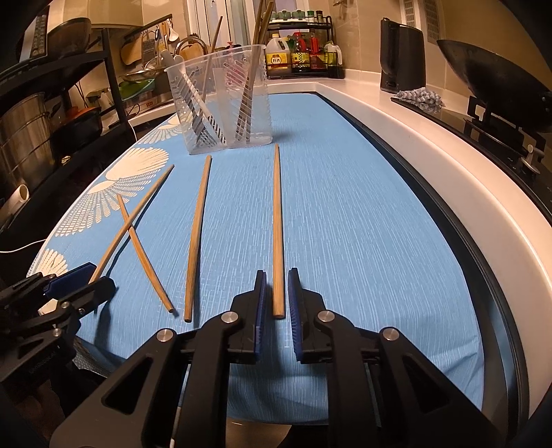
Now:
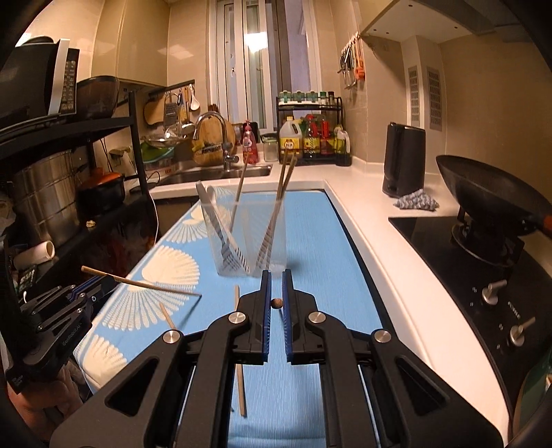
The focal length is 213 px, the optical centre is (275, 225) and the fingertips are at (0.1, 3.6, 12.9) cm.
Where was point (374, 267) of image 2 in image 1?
[386, 123]
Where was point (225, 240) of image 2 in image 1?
[198, 111]
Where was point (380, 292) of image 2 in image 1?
[393, 146]
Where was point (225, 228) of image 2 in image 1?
[197, 98]
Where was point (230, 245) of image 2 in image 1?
[203, 116]
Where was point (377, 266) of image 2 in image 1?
[390, 120]
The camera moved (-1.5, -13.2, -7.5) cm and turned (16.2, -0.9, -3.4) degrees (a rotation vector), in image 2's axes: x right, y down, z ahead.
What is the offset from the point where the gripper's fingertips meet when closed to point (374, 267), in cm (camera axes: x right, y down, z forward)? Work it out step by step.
In image 1: (386, 123)
Lens distortion: too large to triangulate
Estimated depth: about 33.5 cm
Right of the camera: about 17.2 cm
Down from the camera: about 7.3 cm
Offset = (right, down, depth) - fingertips = (17.2, 7.3, 33.5) - (0.1, 3.6, 12.9) = (17.1, 3.7, 20.6) cm
Between the fingers? no
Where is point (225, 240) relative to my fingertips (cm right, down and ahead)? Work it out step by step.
In image 1: (198, 111)
Lens distortion: too large to triangulate
Estimated depth: about 37.7 cm
Right of the camera: about -9.1 cm
Down from the camera: about 2.6 cm
Offset = (right, down, depth) - fingertips = (-9.1, 2.6, 37.7) - (0.1, 3.6, 12.9) = (-9.2, -1.0, 24.8) cm
Between the fingers? no
